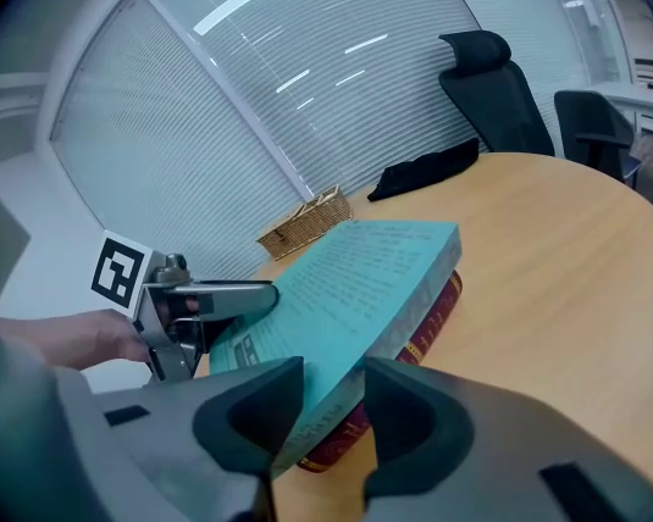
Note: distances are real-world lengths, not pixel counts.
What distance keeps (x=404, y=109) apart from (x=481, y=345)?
2.571 ft

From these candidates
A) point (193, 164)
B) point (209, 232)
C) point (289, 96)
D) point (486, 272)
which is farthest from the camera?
point (209, 232)

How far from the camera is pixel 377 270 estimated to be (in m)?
0.132

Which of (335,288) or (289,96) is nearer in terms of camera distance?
(335,288)

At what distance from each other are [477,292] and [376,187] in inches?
19.05

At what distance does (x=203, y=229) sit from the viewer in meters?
0.759

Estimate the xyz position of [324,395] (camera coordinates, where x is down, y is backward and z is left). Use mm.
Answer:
(75, -89, 2)

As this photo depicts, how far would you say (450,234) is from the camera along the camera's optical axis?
0.125 metres

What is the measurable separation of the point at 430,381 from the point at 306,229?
1.641ft

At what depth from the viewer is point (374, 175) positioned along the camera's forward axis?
0.677m

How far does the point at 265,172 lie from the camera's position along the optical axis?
0.660 meters

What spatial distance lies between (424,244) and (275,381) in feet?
0.415

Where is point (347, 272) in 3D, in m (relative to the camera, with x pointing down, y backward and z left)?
(0.009, -0.145, -0.016)

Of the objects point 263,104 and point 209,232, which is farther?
point 209,232

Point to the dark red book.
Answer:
(433,310)

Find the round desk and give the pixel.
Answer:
(582, 264)

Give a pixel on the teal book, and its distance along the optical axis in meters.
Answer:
(349, 276), 0.141 meters

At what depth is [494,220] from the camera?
0.681 feet

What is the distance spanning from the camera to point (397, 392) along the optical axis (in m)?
0.065

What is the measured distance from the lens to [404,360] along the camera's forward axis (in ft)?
0.429
